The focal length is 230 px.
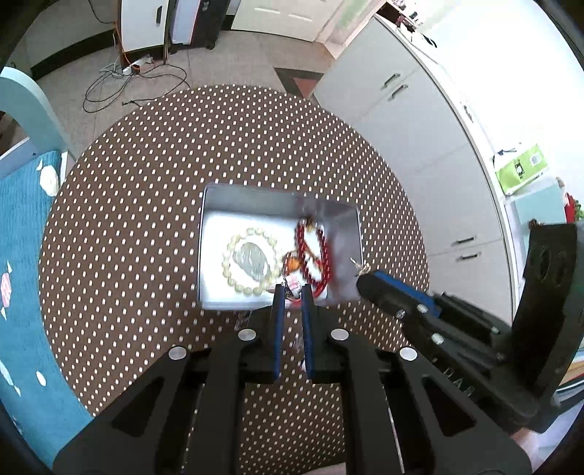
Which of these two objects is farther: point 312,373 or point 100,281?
point 100,281

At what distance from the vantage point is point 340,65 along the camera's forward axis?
983 mm

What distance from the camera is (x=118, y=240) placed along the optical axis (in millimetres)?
210

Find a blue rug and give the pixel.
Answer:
(22, 256)

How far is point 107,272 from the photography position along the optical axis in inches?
7.77

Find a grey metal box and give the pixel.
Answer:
(256, 199)

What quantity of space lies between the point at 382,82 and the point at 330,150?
808mm

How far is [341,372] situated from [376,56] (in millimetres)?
1208

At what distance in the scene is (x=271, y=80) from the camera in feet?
4.203

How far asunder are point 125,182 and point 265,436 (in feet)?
1.210

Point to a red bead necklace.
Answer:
[324,258]

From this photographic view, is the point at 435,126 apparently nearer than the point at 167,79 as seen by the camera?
Yes

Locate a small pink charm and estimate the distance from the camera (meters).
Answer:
(293,283), 0.285 meters

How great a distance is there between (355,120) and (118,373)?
129.1 cm

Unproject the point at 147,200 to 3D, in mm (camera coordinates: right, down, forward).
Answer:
(-174, -49, 235)

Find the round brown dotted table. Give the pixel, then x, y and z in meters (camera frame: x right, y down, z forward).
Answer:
[128,190], at (-0.200, -0.062, 0.225)

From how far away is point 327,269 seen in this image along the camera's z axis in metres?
0.305

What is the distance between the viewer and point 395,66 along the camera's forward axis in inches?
28.23

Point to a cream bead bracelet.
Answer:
(234, 256)

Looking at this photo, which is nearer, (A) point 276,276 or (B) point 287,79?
(A) point 276,276

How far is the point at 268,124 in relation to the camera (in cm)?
32.8

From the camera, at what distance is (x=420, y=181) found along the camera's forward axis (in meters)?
0.859

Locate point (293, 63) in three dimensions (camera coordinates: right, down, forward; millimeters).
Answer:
(4, -1402, 1431)
